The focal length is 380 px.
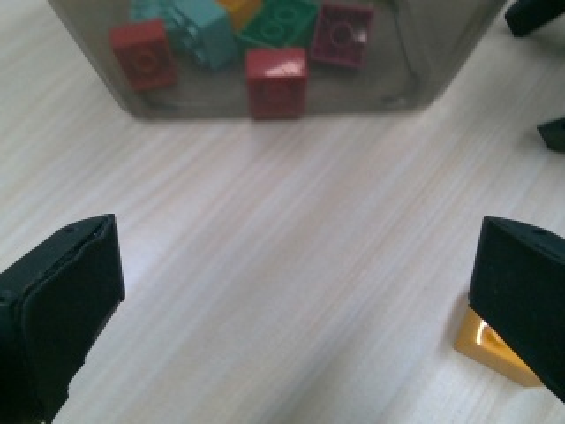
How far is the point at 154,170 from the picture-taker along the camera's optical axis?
0.697ft

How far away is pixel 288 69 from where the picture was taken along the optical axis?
0.191m

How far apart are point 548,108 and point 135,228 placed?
0.811ft

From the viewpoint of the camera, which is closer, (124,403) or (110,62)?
(124,403)

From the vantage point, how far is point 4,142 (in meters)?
0.222

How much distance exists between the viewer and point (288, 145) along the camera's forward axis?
0.725 ft

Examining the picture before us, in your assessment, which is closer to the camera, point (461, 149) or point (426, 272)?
point (426, 272)

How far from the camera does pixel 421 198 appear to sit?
20.6cm

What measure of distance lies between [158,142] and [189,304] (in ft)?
0.327

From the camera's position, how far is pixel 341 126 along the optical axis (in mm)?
228

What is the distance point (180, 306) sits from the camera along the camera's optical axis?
0.178m

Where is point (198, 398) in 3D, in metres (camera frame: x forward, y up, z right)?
(0.160, -0.079, -0.036)

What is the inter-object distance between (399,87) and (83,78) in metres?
0.199

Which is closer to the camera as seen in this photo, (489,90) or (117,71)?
(117,71)

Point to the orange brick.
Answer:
(495, 347)

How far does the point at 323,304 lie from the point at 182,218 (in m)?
0.084

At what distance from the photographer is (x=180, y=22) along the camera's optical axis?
6.36 inches

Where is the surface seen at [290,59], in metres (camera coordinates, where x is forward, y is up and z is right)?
(0.184, 0.073, 0.004)
